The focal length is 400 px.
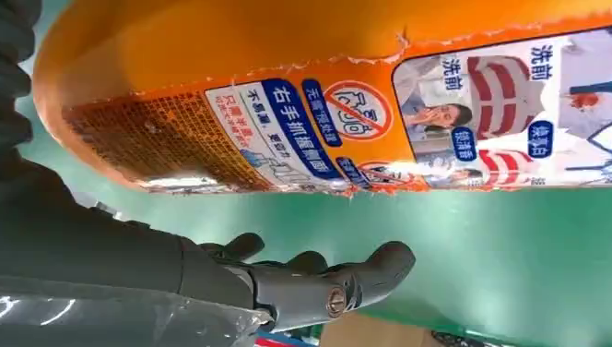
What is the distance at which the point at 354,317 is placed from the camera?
72.4 cm

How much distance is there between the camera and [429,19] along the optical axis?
7.1cm

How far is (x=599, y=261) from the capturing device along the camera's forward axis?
0.262 metres

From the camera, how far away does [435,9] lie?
7.0 cm

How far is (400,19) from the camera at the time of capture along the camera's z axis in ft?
0.240

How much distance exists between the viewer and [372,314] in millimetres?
693
